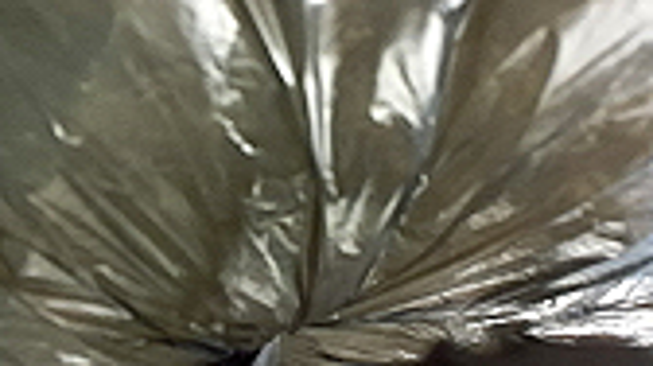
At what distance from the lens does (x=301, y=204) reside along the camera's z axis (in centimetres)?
13.6

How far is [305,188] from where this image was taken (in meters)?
0.136
